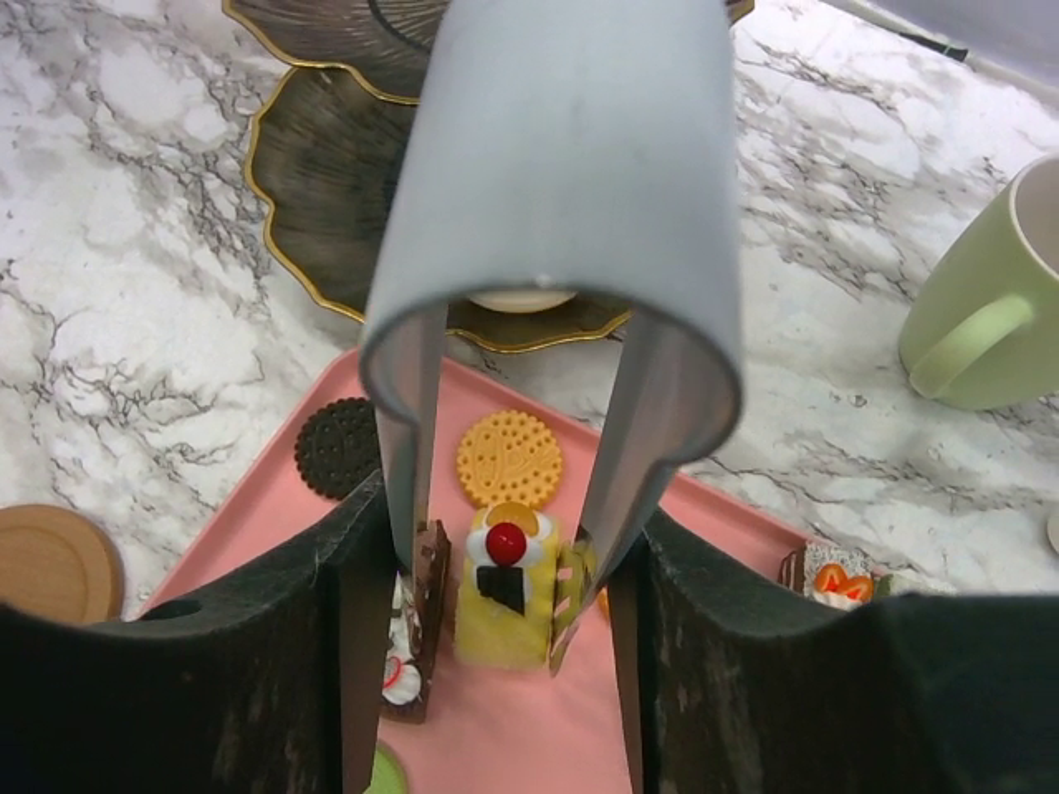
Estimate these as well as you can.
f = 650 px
How far should the jaws open to grab the yellow cake, in meters?
Around 0.029 metres.
Give me the longest visible dimension of the yellow cake. I need it in meters.
Around 0.055 metres.
How much distance lies between the pink tray near x=502, y=731 and the yellow cake near x=505, y=596, point to point, in meters?
Around 0.078 metres.
Which has the larger distance to the camera, the yellow cake or the pink tray?
The pink tray.
